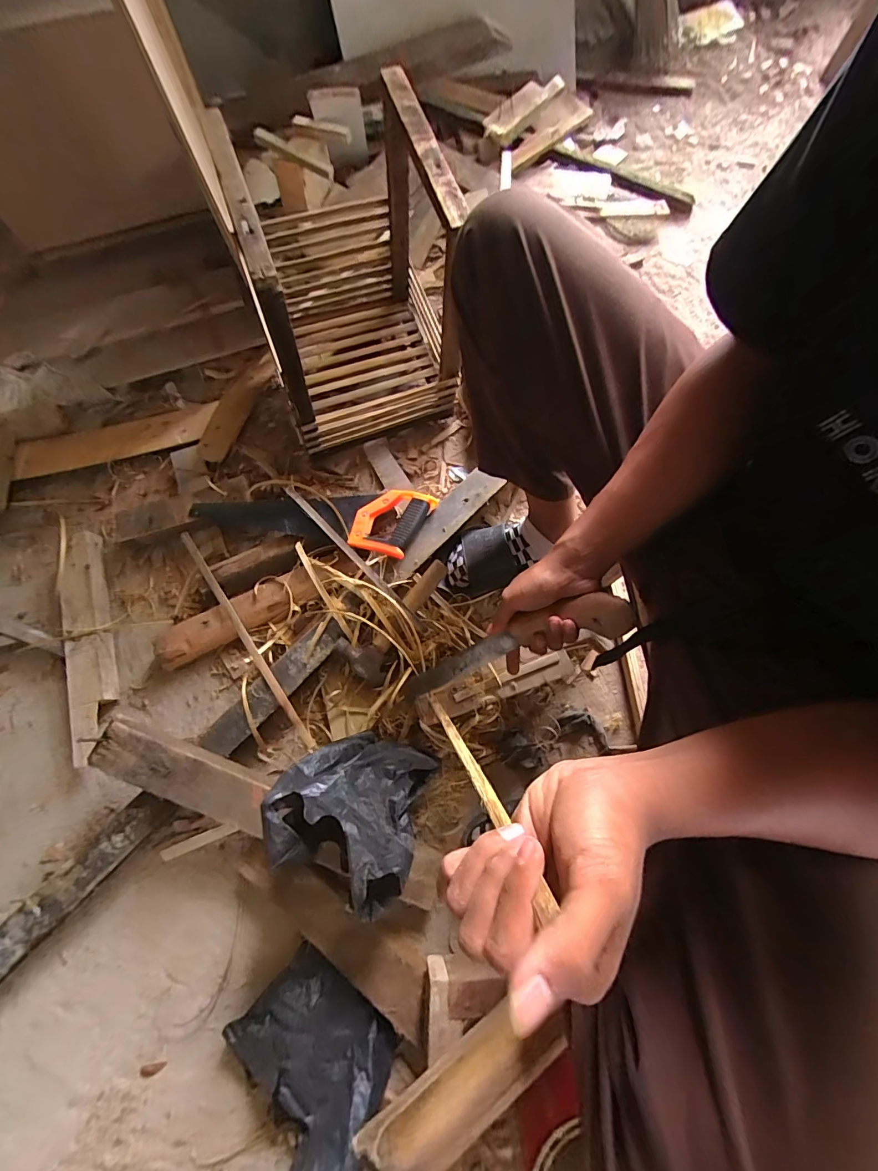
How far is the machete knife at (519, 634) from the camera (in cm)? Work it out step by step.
Opposite edges: (409, 679), (633, 614)
True size across the line of sight: about 28.2 cm
Apparent size = sqrt((633 - 409)^2 + (679 - 614)^2) = 233 px
Focal length: about 430 px
Depth = focal length * true size / apparent size = 430 * 28.2 / 233 = 52.0 cm
